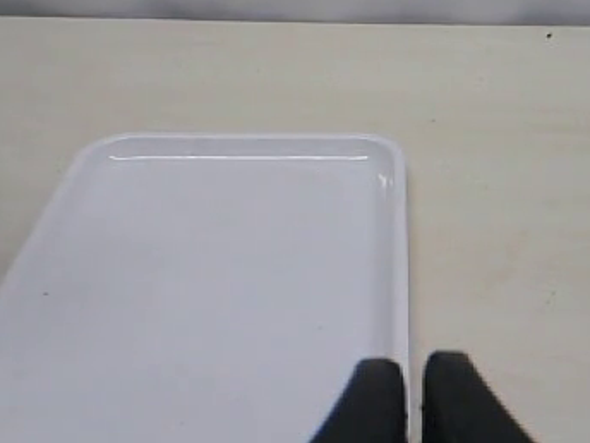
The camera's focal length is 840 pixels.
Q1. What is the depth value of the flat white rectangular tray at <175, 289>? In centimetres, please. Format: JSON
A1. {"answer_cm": 40.8}

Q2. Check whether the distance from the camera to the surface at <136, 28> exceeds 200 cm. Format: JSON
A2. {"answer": false}

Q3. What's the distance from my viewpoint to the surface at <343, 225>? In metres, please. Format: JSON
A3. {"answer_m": 0.443}

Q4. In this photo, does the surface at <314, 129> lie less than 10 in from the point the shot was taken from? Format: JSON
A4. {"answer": false}

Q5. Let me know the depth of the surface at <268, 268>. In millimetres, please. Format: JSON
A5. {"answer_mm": 417}

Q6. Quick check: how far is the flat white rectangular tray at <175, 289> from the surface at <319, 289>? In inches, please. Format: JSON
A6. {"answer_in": 2.7}

